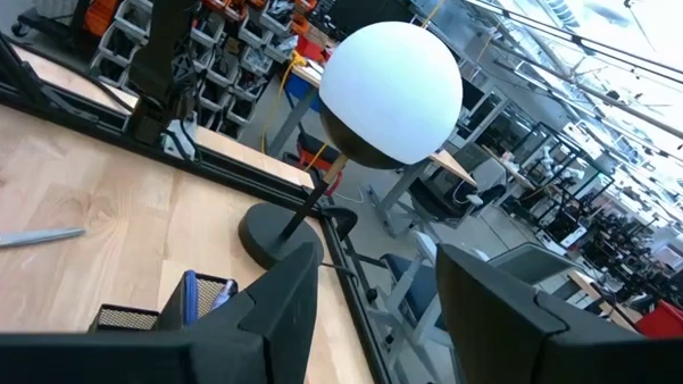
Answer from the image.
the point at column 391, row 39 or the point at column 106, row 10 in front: the point at column 391, row 39
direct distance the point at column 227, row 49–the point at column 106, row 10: 0.80 m
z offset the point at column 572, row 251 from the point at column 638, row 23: 0.85 m
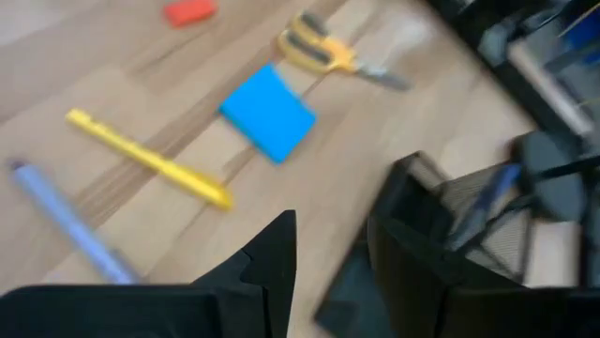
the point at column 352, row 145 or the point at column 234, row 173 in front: the point at column 234, row 173
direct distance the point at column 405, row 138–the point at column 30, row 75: 0.37 m
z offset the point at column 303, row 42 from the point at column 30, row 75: 0.12 m
